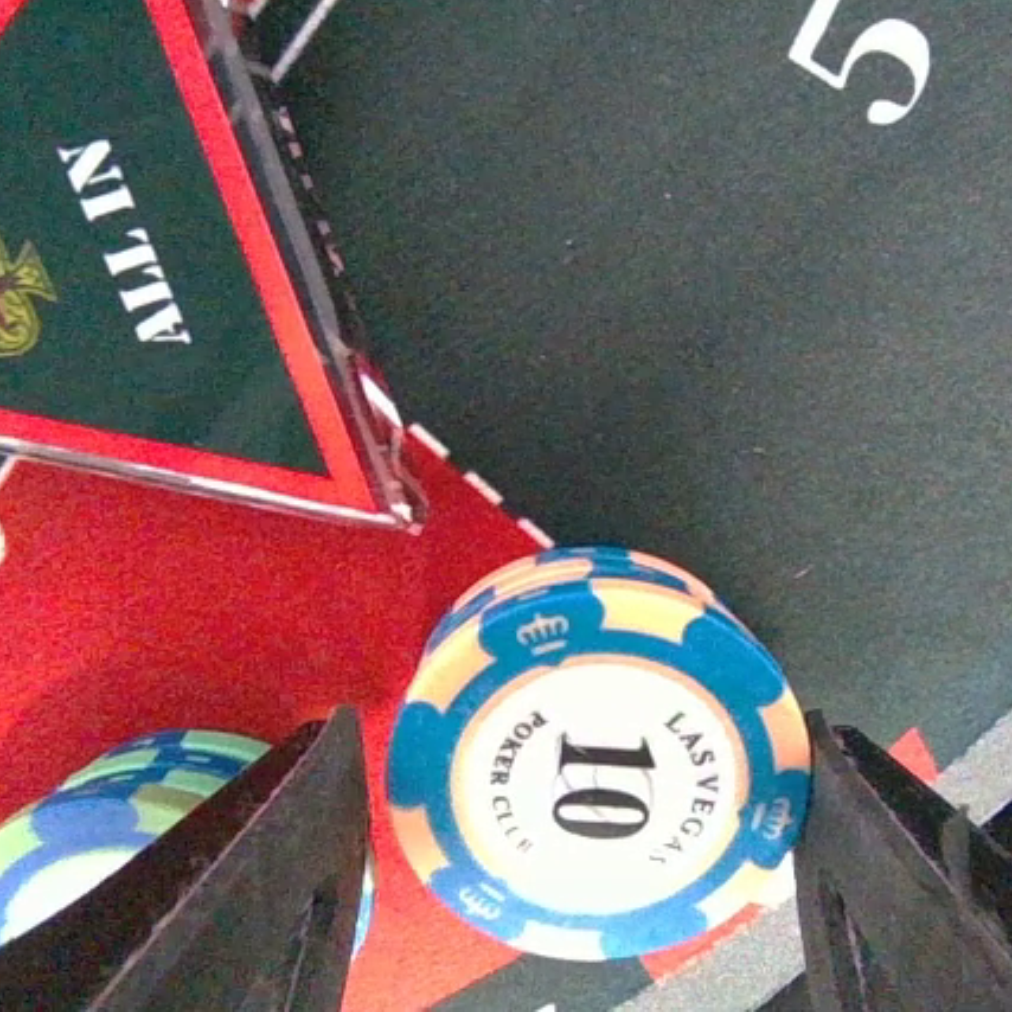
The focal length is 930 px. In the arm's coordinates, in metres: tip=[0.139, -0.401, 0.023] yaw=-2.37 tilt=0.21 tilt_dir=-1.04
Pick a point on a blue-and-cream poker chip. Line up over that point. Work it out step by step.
Blue-and-cream poker chip: pixel (603, 750)
Going straight down, the gripper lands at: (582, 770)
Offset right in the picture ≈ 0.002 m
Offset up in the picture ≈ 0.008 m
Picture right, in the arm's axes = (cos(yaw), sin(yaw)) = (cos(-2.37), sin(-2.37)) = (-0.717, -0.697)
Picture up, in the arm's axes = (-sin(yaw), cos(yaw)) = (0.697, -0.717)
Move = offset right × picture right + offset up × picture up = 0.002 × (-0.717, -0.697) + 0.008 × (0.697, -0.717) = (0.004, -0.007) m
Target = tip + move = (0.139, -0.401) + (0.004, -0.007) = (0.143, -0.408) m
Distance to move = √(0.004² + (-0.007)²) = 0.008 m
Lined up before moving (within 0.02 m)? 0.008 < 0.02, so yes
